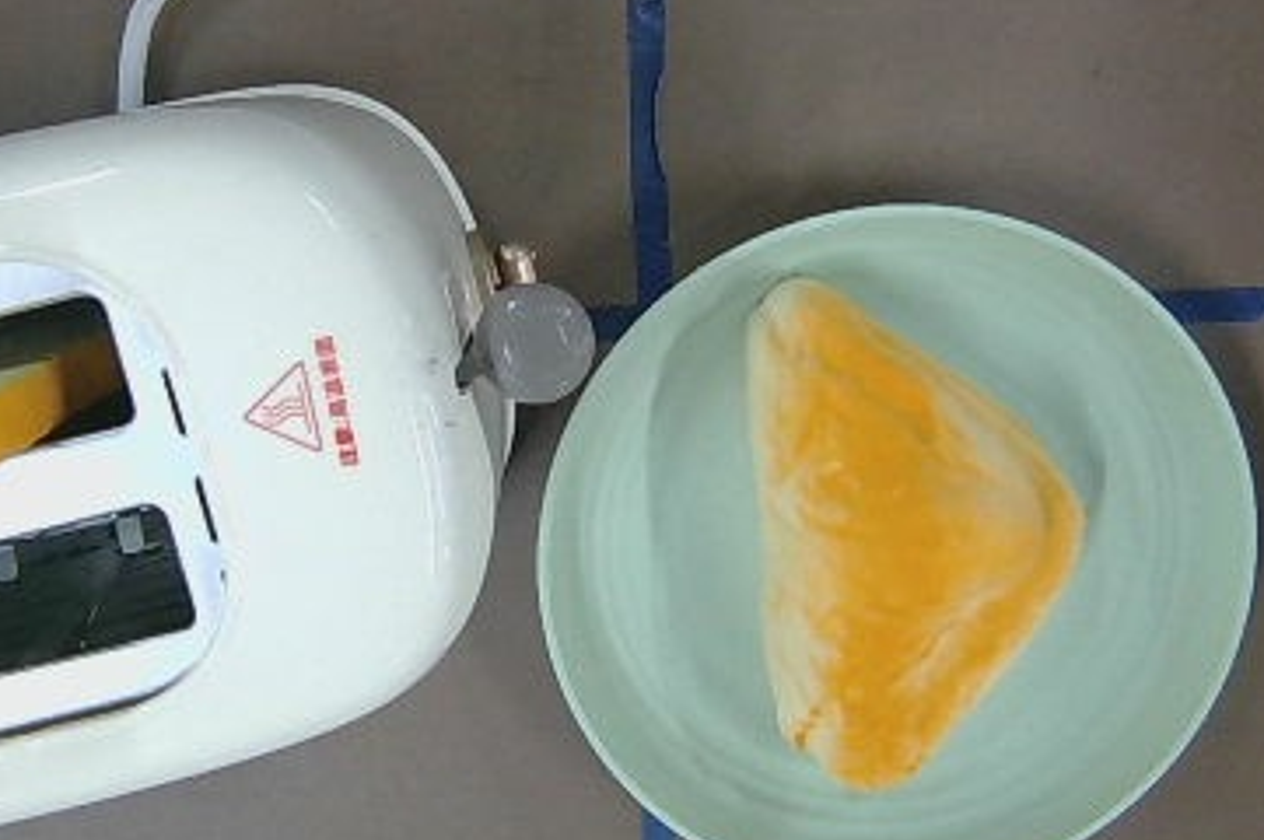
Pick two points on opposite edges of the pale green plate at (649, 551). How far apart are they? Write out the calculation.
Real span: about 20.0 cm
Opposite edges: (540, 551), (1255, 551)
Span in the image = 1255 - 540 = 715 px
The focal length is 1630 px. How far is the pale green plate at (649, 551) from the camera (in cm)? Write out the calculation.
Distance from the camera = focal length * real span / span in the image = 1630 * 20.0 / 715 = 45.6 cm
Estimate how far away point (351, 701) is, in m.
0.32
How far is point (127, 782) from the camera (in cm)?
32.1
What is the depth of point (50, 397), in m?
0.32
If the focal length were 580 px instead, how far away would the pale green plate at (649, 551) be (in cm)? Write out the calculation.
Distance from the camera = focal length * real span / span in the image = 580 * 20.0 / 715 = 16.2 cm
